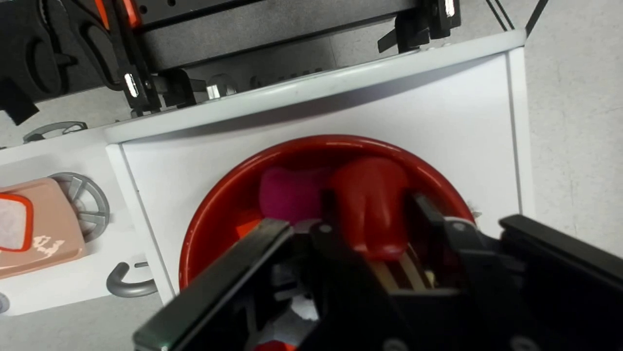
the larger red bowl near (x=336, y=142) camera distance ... 16.9 cm
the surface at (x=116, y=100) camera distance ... 101.5 cm
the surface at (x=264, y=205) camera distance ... 18.8 cm
